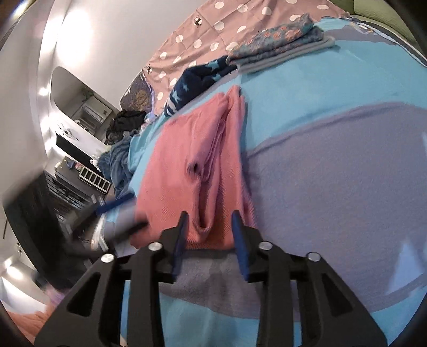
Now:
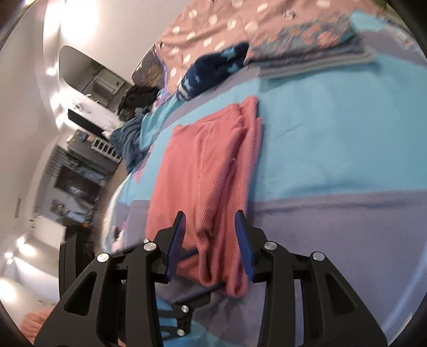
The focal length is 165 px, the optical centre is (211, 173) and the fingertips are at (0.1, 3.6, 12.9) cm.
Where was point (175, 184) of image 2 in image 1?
[166, 165]
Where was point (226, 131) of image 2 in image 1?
[214, 109]
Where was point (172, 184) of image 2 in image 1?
[164, 165]
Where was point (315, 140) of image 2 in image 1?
[291, 97]
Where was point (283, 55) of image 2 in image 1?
[258, 50]
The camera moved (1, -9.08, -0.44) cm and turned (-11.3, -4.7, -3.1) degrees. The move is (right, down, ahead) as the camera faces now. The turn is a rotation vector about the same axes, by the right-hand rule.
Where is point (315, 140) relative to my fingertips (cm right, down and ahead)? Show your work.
In image 1: (291, 97)
Lens distortion: too large to triangulate
Estimated depth ≈ 15.2 cm
Right of the camera ≈ 11.3 cm
Down from the camera ≈ -3.7 cm
Offset = (right, down, depth) - fingertips = (11.3, -3.7, 15.2) - (0.1, 3.6, 12.9) = (11.2, -7.3, 2.3) cm
Between the fingers? no
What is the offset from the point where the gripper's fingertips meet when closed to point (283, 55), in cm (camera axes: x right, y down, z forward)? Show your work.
In image 1: (258, 50)
Lens distortion: too large to triangulate
Estimated depth ≈ 19.3 cm
Right of the camera ≈ 11.4 cm
Down from the camera ≈ -19.0 cm
Offset = (right, down, depth) - fingertips = (11.4, -19.0, 19.3) - (0.1, 3.6, 12.9) = (11.3, -22.6, 6.4) cm
Between the fingers? no
